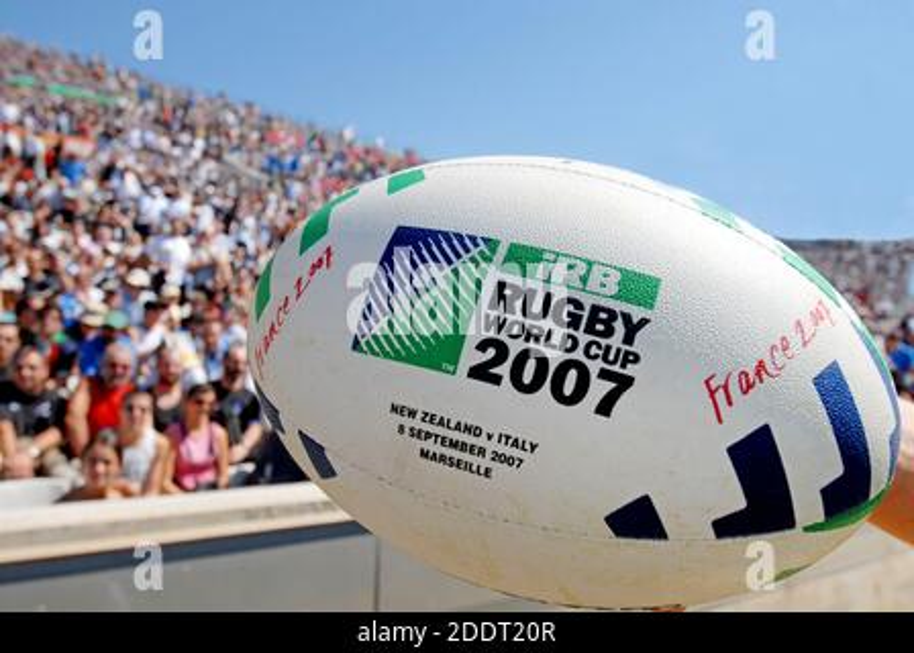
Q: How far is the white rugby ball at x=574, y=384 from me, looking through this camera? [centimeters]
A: Its depth is about 51.2cm.
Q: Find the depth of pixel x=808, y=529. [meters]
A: That's 0.528m.
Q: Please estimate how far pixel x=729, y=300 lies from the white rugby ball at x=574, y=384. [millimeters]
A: Looks like 77mm.
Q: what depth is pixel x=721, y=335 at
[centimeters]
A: 51.8cm from the camera.
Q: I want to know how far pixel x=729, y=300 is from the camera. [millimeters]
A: That's 524mm.
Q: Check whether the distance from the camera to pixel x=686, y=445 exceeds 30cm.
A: yep
